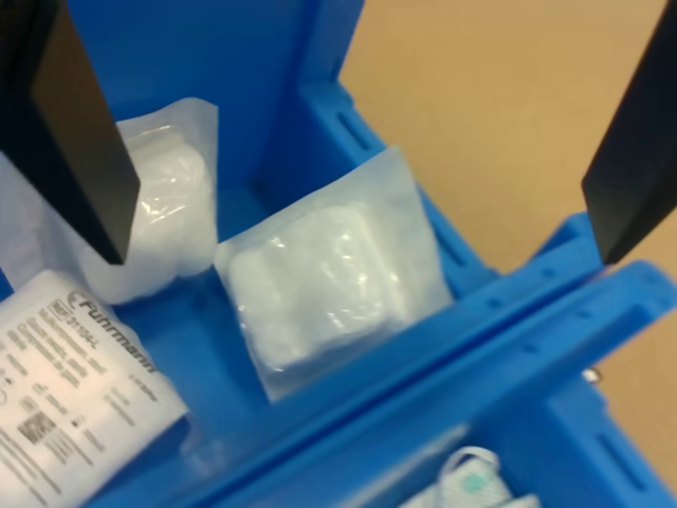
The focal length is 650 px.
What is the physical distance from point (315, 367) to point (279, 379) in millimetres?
14

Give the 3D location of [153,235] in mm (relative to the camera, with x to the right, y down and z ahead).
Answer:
(-63, -6, 221)

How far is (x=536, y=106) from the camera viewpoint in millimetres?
349

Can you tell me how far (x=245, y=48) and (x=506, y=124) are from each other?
0.16 m

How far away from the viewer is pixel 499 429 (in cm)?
24.2

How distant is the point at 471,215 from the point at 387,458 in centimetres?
19.2

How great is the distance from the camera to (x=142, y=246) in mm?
220

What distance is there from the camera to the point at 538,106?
0.35 meters

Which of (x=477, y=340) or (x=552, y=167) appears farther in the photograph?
(x=552, y=167)

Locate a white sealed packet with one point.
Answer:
(327,280)

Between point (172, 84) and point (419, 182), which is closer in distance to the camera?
point (172, 84)

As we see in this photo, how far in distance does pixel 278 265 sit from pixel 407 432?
0.339 feet

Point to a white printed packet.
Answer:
(74, 380)

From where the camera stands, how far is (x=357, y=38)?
0.36m

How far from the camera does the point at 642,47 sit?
37.6cm

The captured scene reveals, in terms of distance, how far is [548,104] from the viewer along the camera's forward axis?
35.1 cm

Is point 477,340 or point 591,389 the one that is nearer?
point 477,340

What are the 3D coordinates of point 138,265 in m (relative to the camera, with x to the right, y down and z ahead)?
(-0.069, 0.004, 0.223)

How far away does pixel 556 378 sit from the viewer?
0.21m
